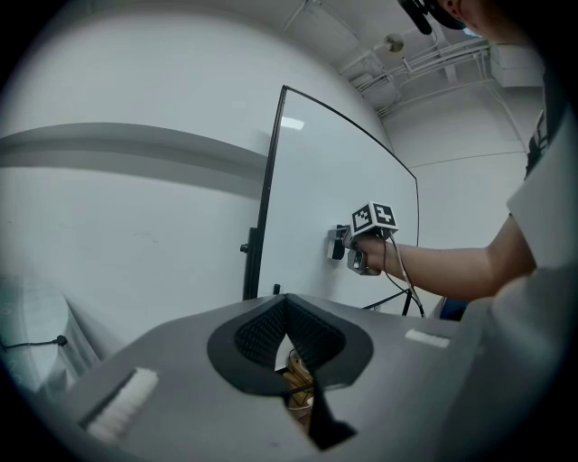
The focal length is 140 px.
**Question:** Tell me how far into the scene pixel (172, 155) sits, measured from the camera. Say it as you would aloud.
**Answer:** forty-five centimetres

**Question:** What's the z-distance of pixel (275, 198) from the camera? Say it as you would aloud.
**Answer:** thirty-eight centimetres

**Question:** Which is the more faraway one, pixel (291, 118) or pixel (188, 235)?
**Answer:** pixel (188, 235)

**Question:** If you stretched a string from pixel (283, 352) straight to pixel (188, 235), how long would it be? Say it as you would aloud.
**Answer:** ninety-three centimetres

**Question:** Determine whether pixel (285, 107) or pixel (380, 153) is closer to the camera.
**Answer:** pixel (285, 107)

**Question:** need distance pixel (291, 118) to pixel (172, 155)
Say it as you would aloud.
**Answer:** fifty-two centimetres

